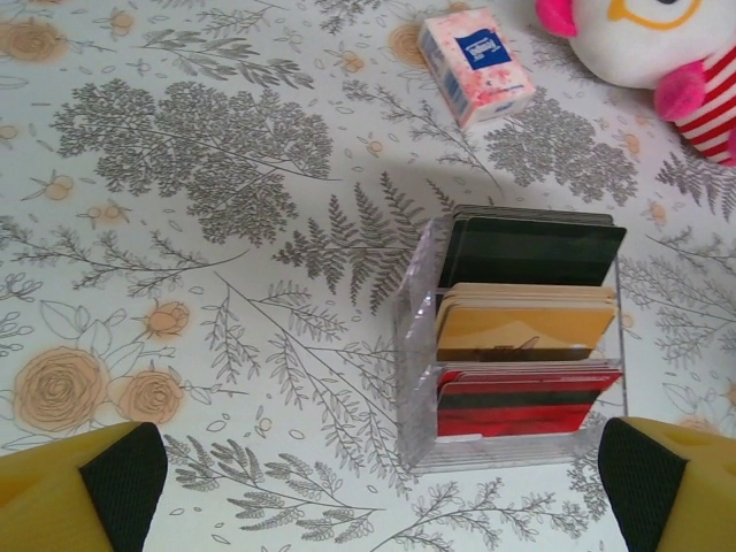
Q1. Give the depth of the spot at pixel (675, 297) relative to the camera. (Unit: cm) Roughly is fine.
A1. 31 cm

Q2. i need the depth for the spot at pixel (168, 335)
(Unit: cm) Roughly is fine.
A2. 23 cm

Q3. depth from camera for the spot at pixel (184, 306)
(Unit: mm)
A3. 234 mm

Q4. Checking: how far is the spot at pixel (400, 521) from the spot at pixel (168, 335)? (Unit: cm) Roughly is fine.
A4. 15 cm

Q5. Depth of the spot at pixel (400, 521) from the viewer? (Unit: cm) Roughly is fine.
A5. 23 cm

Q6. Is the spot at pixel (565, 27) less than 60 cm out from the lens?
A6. Yes

